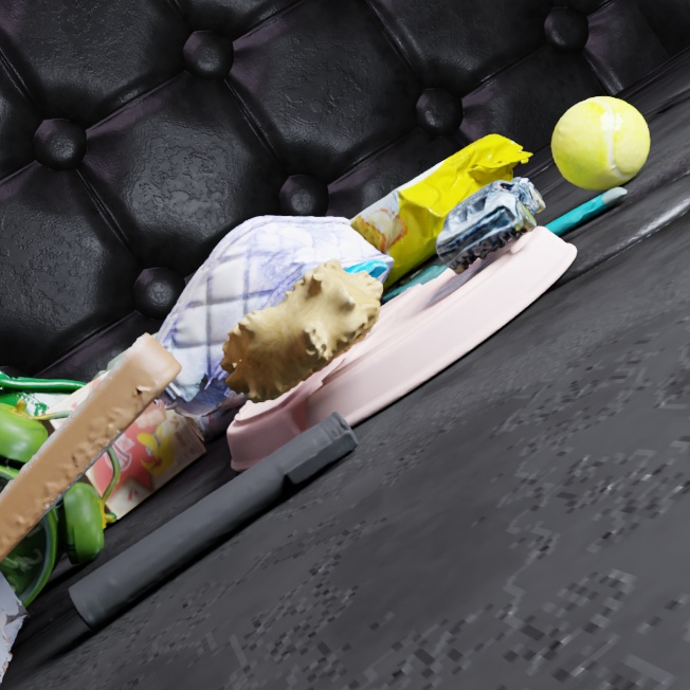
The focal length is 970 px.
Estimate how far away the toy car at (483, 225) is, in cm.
51.8
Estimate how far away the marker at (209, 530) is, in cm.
39.6
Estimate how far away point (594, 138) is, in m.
0.66
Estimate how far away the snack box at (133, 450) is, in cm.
72.8
